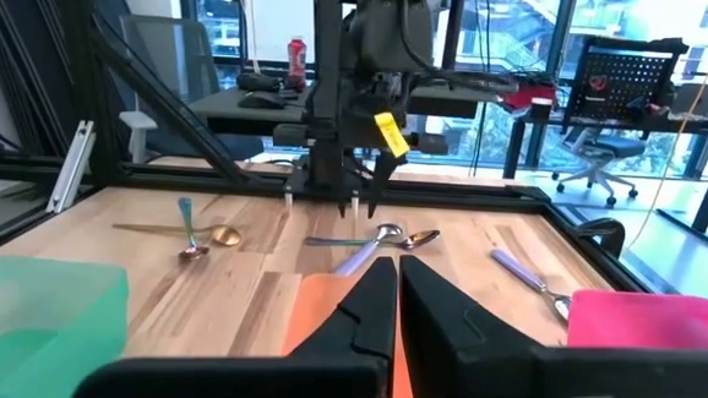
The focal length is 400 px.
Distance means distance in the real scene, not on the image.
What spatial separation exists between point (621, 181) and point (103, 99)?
3628 mm

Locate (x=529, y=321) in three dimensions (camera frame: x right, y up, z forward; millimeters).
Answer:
(176, -123, 393)

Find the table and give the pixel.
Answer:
[462, 278]

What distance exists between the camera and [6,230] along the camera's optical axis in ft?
1.628

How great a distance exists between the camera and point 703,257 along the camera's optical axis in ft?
7.774

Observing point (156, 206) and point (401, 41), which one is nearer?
point (401, 41)

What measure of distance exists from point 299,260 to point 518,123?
7.593 feet

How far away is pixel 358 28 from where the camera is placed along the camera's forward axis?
0.356 meters

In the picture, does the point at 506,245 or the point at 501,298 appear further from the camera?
the point at 506,245

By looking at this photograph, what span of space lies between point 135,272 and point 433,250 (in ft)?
1.162

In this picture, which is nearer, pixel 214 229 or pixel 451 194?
pixel 214 229

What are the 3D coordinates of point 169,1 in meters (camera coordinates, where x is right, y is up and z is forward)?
(-1.301, 1.391, 2.819)

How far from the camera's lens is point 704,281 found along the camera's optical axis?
2.130 metres

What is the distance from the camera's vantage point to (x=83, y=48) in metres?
0.578

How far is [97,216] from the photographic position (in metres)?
0.556

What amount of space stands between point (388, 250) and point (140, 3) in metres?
2.971

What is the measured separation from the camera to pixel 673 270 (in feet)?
7.302

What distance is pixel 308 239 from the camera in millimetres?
529
